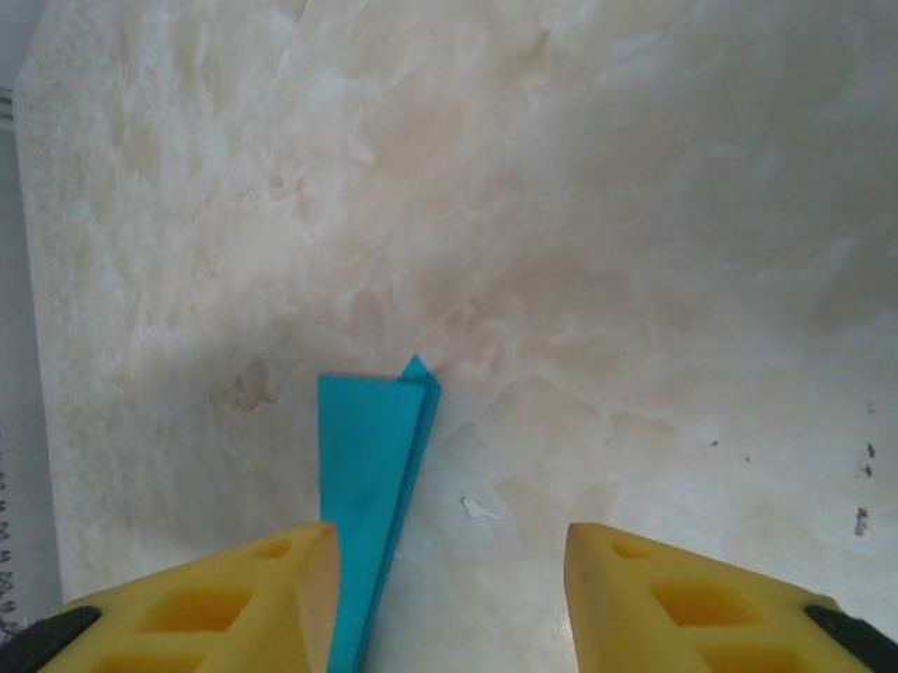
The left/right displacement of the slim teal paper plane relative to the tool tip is 3.1 cm to the left.
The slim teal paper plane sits 22.9 cm from the camera.
